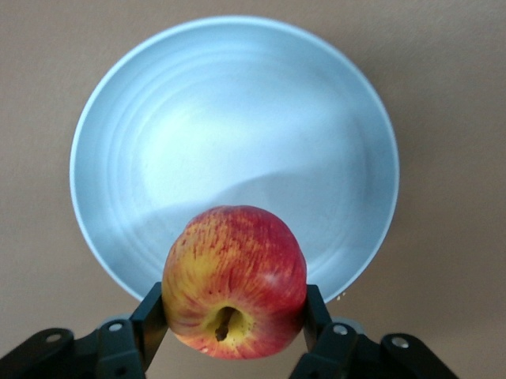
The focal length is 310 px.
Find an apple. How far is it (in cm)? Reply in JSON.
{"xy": [234, 278], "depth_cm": 12.1}
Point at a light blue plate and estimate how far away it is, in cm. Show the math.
Location: (234, 110)
Edge pixels: (70, 156), (398, 160)
Apparent span = √((398 − 70)² + (160 − 156)²) = 328 px
Physical span ≈ 19.2 cm
Depth = focal length × physical span / apparent span = 310 × 19.2 / 328 = 18.1 cm
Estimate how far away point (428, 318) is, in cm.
25.8
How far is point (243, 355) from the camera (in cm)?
13.8
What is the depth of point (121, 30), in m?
0.179
